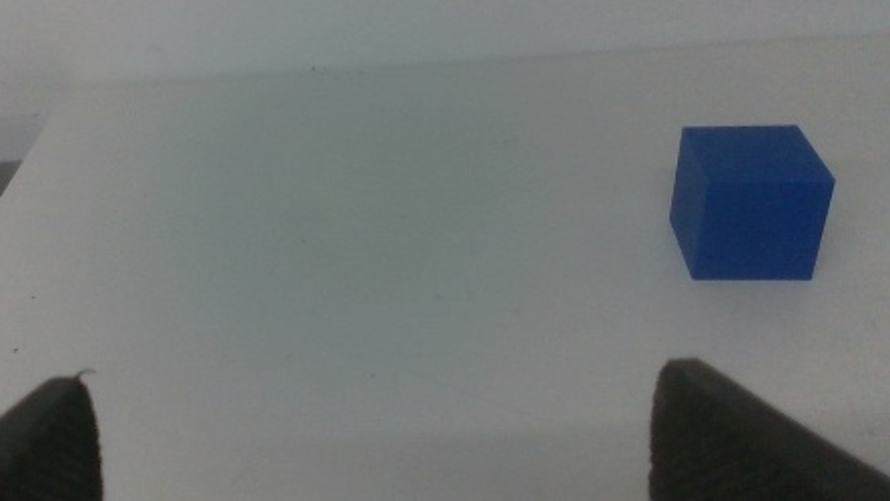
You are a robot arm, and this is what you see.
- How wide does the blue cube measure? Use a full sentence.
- A gripper closing on the blue cube needs an opening of about 6.6 centimetres.
